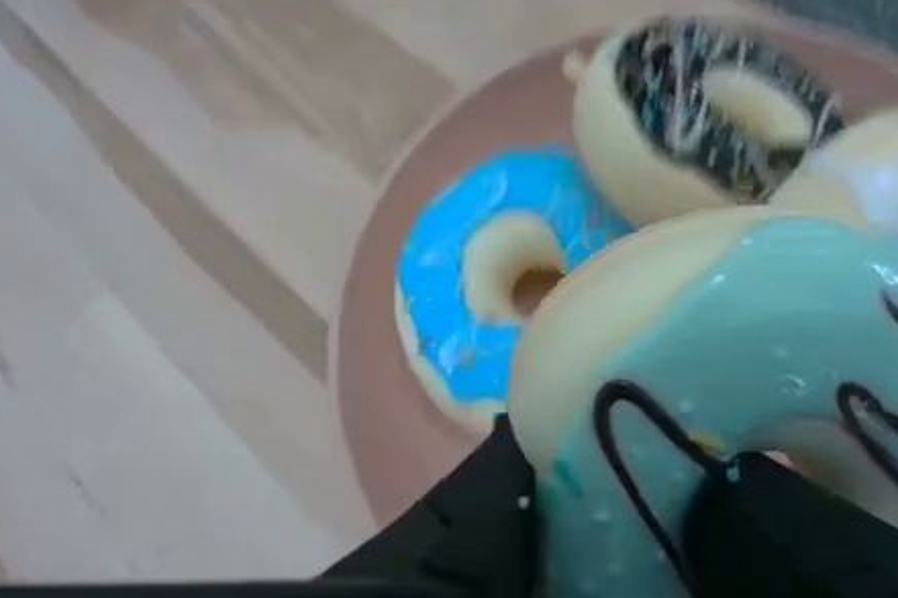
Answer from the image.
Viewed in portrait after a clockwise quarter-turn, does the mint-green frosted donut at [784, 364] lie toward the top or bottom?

bottom

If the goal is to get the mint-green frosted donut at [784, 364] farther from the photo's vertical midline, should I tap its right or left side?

left

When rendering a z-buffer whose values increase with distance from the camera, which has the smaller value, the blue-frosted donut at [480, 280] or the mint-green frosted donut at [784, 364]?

the mint-green frosted donut

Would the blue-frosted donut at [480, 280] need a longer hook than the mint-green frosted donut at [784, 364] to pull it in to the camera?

yes

